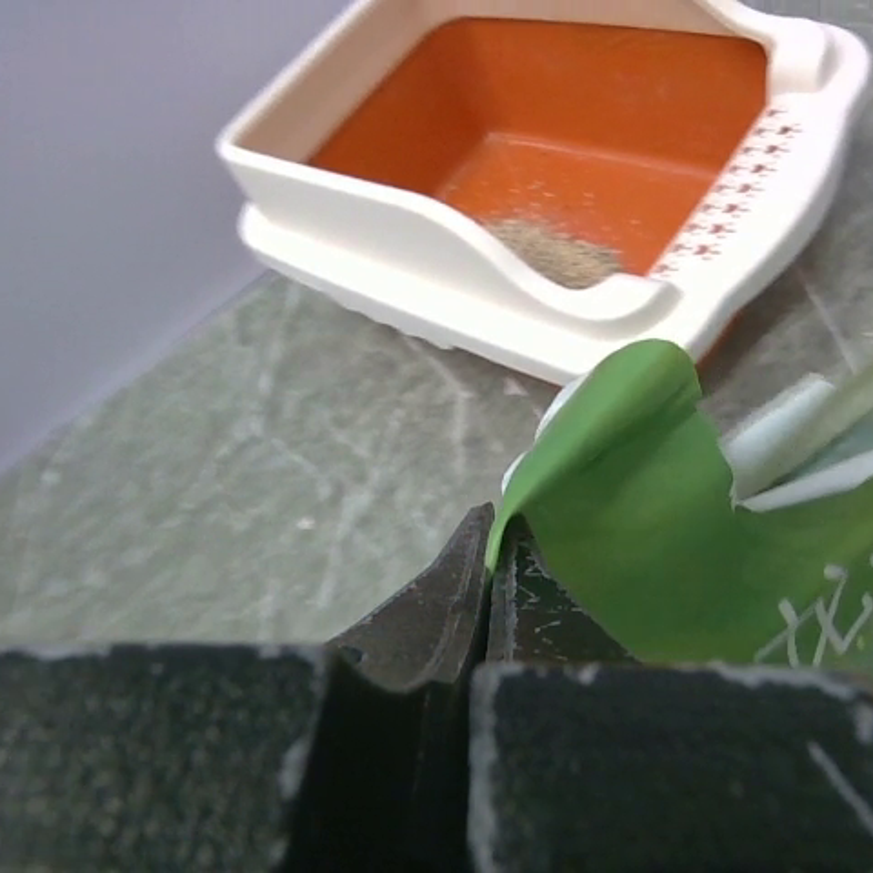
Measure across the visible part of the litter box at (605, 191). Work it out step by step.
Real size: about 37.4 cm
Endpoints: (244, 191), (833, 191)
Size in the image = 833 - 244 = 589 px
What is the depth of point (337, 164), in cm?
56.7
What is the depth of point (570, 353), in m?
0.365
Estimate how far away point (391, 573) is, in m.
0.468
